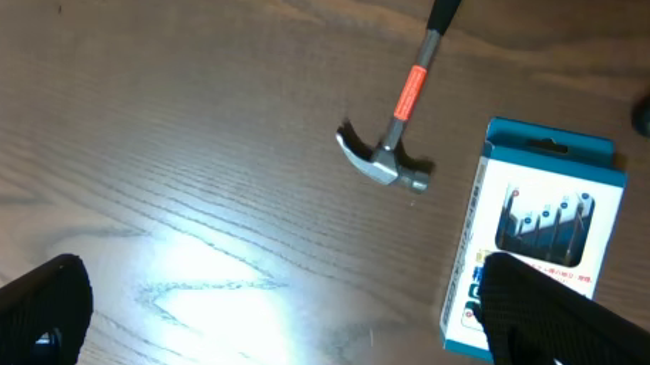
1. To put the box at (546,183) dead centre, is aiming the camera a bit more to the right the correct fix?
yes
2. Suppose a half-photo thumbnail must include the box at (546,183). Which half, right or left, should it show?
right
